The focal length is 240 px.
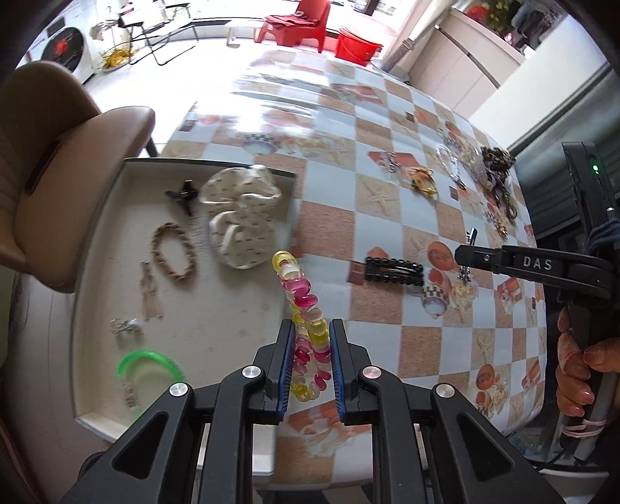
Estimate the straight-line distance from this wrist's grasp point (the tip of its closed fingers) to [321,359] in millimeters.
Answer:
21

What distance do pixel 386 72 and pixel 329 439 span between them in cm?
201.7

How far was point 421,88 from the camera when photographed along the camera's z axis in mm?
1220

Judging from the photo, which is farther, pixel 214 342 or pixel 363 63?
pixel 363 63

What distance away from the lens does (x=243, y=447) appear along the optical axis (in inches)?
1.86

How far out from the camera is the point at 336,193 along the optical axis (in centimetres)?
28.4

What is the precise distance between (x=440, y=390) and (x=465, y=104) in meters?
1.35

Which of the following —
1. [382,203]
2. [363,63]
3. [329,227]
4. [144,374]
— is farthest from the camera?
[363,63]

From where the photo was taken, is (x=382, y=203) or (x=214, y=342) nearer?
(x=214, y=342)

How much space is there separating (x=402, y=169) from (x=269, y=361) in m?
0.34

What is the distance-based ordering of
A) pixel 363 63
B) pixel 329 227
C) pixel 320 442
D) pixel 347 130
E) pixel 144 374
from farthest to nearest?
pixel 363 63, pixel 347 130, pixel 329 227, pixel 320 442, pixel 144 374

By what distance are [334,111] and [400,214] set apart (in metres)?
0.20

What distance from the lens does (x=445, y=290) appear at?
0.28m

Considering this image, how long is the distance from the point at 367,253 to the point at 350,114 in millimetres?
244

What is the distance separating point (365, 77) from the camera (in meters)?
0.38

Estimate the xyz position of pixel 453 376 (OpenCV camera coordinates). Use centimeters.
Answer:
(18.6, 14.8, 25.4)

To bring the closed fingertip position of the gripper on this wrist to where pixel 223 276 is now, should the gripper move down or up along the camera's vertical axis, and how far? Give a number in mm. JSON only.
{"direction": "up", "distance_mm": 24}

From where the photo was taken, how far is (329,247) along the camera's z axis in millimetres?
260

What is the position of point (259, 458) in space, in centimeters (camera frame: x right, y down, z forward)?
(-5.2, 18.6, 17.1)

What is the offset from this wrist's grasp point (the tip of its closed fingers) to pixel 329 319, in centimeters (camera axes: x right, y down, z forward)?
(1.7, 2.0, 10.8)

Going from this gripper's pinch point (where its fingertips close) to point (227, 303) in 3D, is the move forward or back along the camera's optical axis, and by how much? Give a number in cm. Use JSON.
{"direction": "forward", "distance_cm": 8.2}

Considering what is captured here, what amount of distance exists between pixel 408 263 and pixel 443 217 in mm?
123

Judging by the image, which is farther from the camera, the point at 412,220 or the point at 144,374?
the point at 412,220

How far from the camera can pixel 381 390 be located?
0.226 ft

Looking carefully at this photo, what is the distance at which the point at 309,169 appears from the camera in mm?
285

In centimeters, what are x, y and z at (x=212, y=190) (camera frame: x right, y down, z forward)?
(-9.5, -7.1, 20.6)

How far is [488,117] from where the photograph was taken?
0.59m
